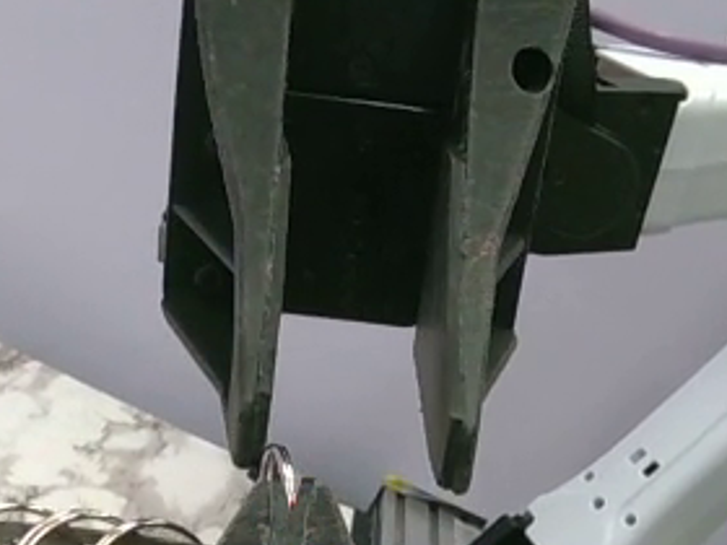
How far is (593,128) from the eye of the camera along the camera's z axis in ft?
1.05

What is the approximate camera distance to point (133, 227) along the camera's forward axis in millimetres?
769

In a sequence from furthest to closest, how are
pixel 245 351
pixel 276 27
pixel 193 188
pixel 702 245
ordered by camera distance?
pixel 702 245, pixel 193 188, pixel 276 27, pixel 245 351

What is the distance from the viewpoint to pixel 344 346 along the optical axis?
31.26 inches

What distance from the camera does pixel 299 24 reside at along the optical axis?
21.2 cm

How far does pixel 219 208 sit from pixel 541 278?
58.6 centimetres

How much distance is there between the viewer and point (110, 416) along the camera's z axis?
72.8 cm

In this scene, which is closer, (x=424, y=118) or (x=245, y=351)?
(x=245, y=351)

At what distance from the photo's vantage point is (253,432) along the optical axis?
160mm

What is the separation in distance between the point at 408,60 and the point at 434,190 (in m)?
0.03

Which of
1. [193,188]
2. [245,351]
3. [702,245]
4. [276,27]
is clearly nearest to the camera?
[245,351]

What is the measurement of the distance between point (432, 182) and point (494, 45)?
0.127 ft

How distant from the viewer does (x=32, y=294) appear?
78.5 centimetres

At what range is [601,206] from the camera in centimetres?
33.0

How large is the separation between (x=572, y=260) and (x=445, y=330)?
60.5 cm

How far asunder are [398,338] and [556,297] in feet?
0.41

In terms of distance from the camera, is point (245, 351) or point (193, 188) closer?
point (245, 351)

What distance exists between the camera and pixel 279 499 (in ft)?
0.45

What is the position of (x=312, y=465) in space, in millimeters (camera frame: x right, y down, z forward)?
(-42, 159, 822)

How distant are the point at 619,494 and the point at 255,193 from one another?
358mm

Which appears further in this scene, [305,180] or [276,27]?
[305,180]

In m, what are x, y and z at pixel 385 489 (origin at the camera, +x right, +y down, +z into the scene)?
(0.018, 0.178, 0.822)

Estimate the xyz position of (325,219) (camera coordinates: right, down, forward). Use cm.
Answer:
(-0.9, -1.1, 22.9)
